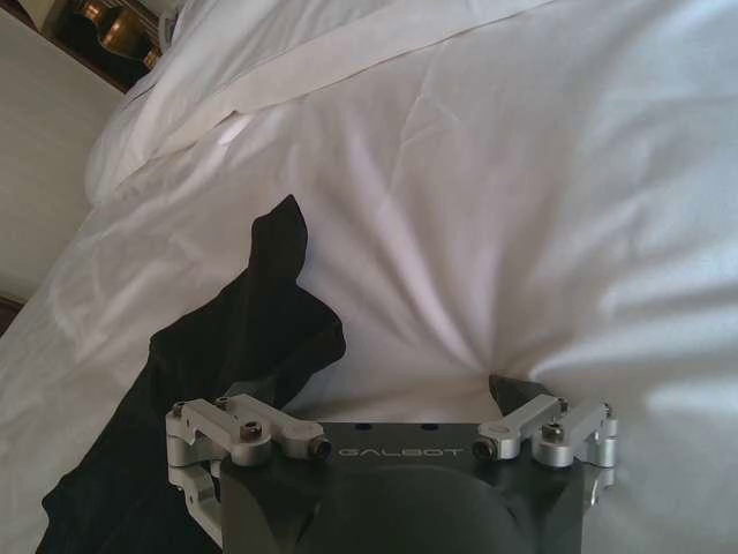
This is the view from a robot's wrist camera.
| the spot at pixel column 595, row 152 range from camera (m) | 0.211 |
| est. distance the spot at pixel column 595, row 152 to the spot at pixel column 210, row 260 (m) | 0.327 |
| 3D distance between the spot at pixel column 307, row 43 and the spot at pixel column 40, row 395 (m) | 0.585 |
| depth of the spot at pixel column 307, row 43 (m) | 0.366 |
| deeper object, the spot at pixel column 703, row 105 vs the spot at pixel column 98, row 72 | spot at pixel column 98, row 72 |
